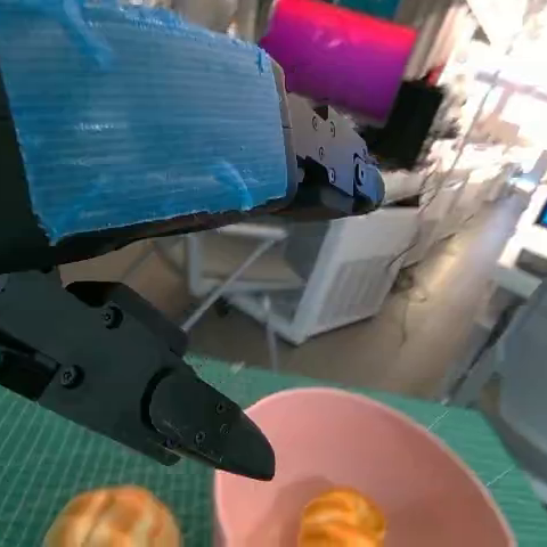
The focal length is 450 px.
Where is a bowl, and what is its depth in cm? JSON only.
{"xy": [384, 450], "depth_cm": 36.2}
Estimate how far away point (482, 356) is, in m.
1.168
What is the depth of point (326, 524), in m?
0.299
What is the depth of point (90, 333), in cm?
7.8
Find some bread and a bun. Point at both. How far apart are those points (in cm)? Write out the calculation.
Bread: at (341, 519), depth ≈ 30.4 cm
Bun: at (116, 521), depth ≈ 25.6 cm
Offset in the image plane ≈ 13.7 cm
Depth offset = 30.4 - 25.6 = 4.8 cm
Distance = √(offset in the image plane² + depth offset²) = √(13.7² + 4.8²) = 14.5 cm
